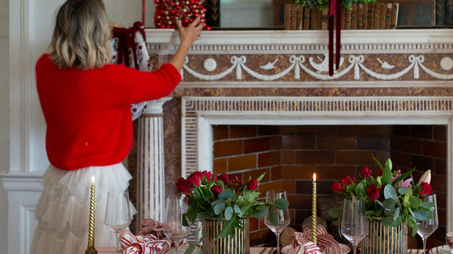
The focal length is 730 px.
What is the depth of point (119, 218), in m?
2.229
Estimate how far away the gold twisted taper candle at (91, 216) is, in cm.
217.0
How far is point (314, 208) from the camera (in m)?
2.023
